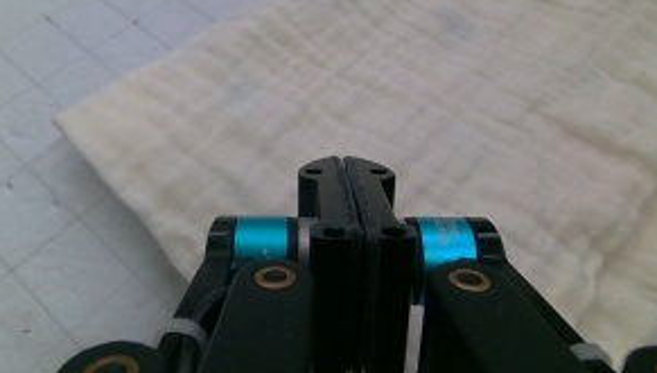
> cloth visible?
yes
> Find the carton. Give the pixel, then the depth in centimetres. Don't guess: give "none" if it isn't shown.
none
